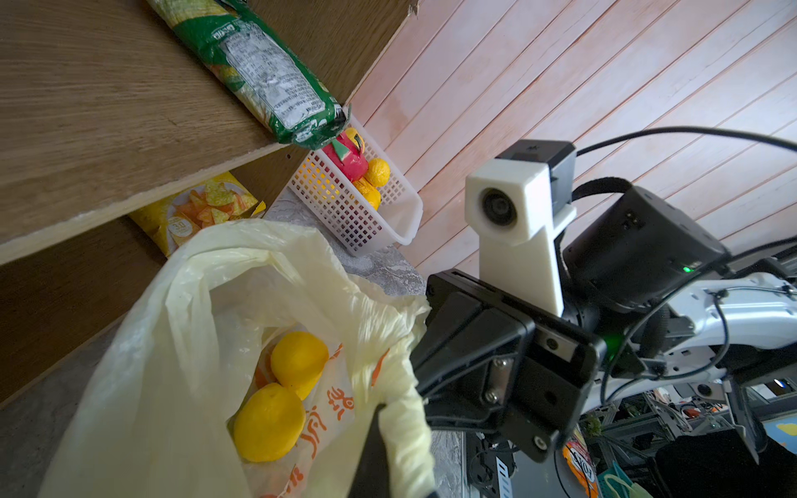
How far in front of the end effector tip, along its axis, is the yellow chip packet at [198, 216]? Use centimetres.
Estimated 21.3cm.
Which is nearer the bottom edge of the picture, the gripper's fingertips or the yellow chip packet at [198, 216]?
The gripper's fingertips are nearer the bottom of the picture than the yellow chip packet at [198, 216].
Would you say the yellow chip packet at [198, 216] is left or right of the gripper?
Going by the photo, left.
